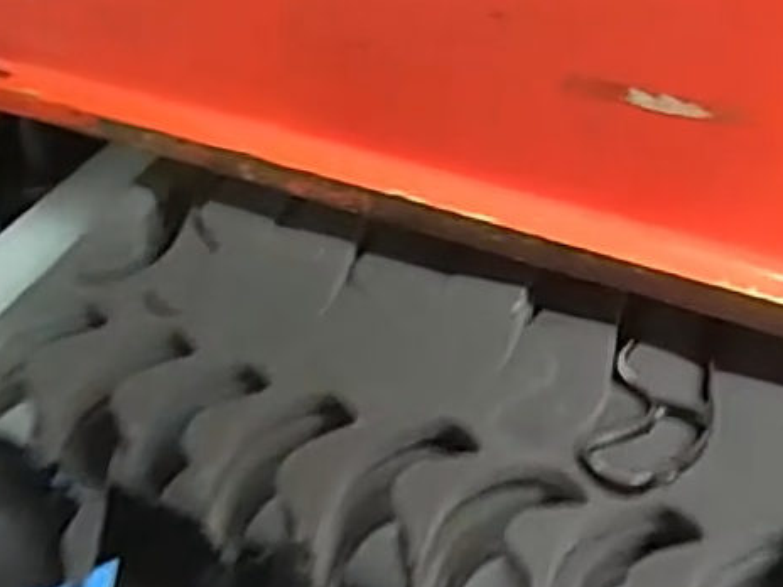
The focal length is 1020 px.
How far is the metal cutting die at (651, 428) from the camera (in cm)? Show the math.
Edges: (678, 354), (625, 496)
Real size ≈ 8.2 cm
Apparent size = √((678 − 625)² + (496 − 354)²) = 152 px
Distance = focal length × real size ÷ apparent size = 1020 × 8.2 ÷ 152 = 55.0 cm
